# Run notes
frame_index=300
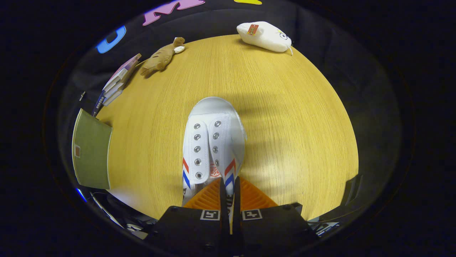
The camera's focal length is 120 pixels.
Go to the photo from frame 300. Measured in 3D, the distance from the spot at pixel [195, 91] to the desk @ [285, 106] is eight inches.
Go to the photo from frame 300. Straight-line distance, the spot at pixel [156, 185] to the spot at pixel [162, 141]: four inches.
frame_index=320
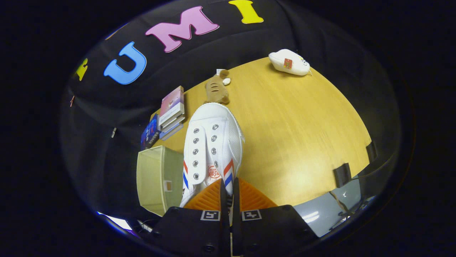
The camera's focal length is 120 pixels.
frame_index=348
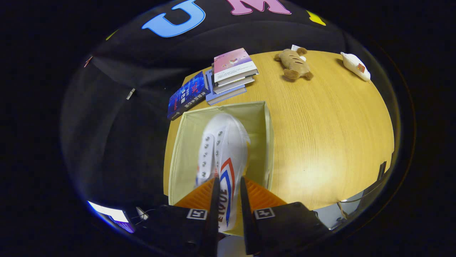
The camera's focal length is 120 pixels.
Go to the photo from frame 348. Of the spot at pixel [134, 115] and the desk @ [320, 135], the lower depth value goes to the desk @ [320, 135].
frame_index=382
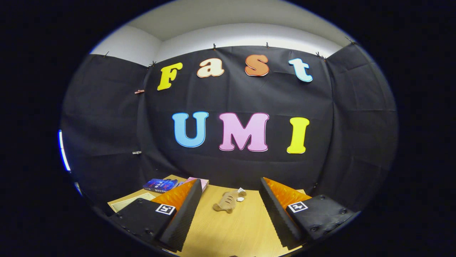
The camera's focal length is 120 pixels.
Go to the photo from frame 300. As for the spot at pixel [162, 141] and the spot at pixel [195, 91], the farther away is the spot at pixel [195, 91].
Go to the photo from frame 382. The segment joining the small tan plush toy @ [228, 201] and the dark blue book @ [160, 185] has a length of twenty inches.
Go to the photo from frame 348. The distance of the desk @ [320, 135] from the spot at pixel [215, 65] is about twenty inches.
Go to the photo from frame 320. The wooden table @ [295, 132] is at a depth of thirteen inches.
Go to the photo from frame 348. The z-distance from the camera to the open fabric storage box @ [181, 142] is ten inches.
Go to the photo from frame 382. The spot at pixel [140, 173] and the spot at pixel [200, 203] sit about thirty-five inches from each other.
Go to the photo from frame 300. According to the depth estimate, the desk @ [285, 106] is eight inches from the camera.
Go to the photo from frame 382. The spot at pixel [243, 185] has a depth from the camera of thirty-two inches.
